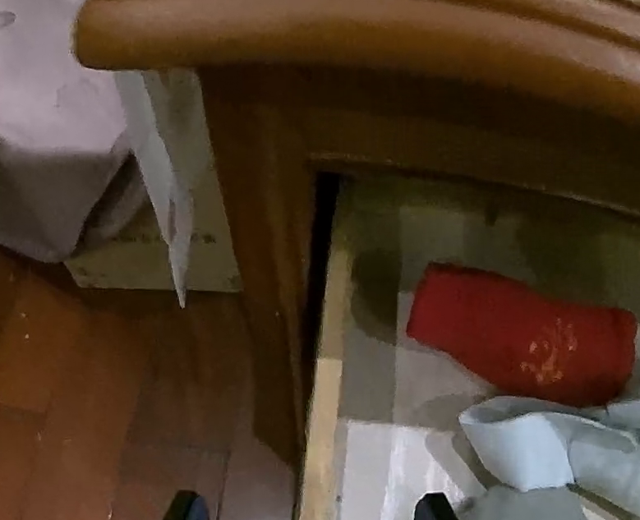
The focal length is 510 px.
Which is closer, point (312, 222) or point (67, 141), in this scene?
point (312, 222)

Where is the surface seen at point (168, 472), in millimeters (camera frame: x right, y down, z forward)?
(-158, 215, 471)

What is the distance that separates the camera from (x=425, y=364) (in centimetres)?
26.9

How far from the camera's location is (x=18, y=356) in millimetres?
548

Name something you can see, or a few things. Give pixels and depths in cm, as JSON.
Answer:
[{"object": "red folded garment", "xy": [524, 342], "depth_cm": 22.5}, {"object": "wooden floor", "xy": [31, 416], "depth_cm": 50.2}]

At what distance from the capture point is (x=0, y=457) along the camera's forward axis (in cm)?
47.1

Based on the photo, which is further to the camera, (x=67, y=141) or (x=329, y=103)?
(x=67, y=141)

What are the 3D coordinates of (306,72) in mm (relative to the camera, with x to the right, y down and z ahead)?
(-3, -53, 135)

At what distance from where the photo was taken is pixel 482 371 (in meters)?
0.25

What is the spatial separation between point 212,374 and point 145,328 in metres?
0.10

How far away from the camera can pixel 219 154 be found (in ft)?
0.55

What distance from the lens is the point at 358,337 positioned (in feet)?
0.91

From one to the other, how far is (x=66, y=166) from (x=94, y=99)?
66 mm

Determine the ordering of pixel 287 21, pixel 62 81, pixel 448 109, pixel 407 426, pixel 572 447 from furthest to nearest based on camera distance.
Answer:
pixel 62 81 → pixel 407 426 → pixel 572 447 → pixel 448 109 → pixel 287 21

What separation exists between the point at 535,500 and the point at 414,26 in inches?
7.73

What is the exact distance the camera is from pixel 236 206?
189 millimetres

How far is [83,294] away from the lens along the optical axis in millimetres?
599

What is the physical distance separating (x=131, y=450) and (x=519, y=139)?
49.0 centimetres
